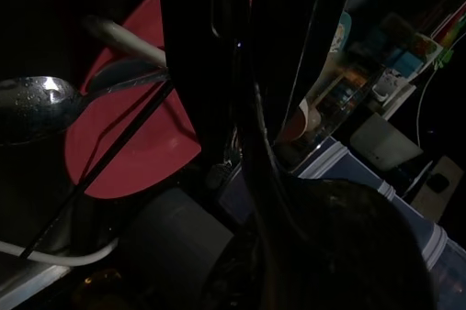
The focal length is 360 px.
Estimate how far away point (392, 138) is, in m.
0.752
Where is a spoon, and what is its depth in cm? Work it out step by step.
Location: (18, 111)
Edge pixels: (48, 76), (56, 132)
Size in pixels = sqrt((56 - 48)^2 + (132 - 76)^2) = 57 px
Real size: about 2.9 cm
Distance from the camera = focal length * real size / size in pixels = 360 * 2.9 / 57 = 18.3 cm
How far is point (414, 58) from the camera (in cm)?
48.8
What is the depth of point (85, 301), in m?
0.468
